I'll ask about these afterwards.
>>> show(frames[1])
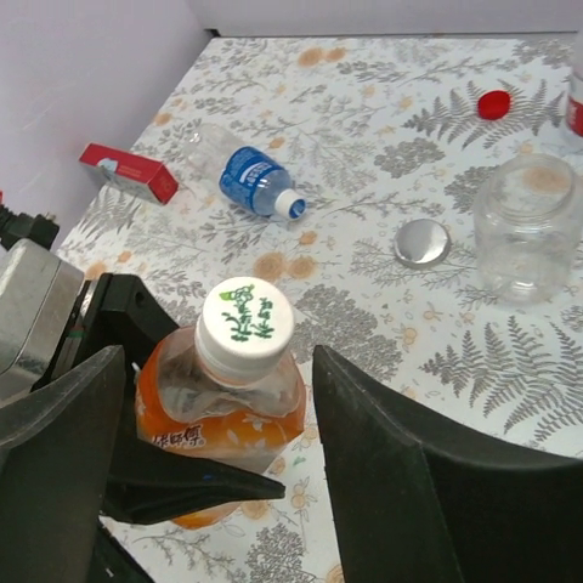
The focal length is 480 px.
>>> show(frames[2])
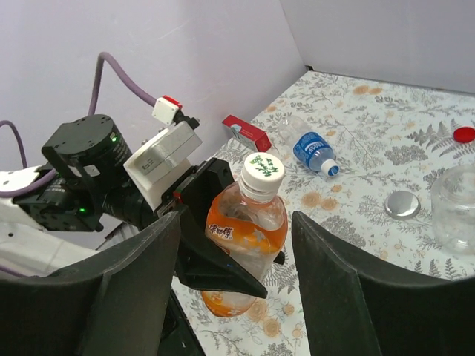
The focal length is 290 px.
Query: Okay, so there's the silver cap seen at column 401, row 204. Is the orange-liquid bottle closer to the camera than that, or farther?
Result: closer
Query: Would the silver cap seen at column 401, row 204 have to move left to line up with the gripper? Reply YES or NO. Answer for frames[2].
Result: YES
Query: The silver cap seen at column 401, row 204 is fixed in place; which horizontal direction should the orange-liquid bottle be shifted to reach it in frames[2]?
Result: right
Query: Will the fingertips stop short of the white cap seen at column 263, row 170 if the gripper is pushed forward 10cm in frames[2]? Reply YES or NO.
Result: NO
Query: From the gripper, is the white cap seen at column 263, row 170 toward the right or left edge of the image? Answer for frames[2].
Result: right
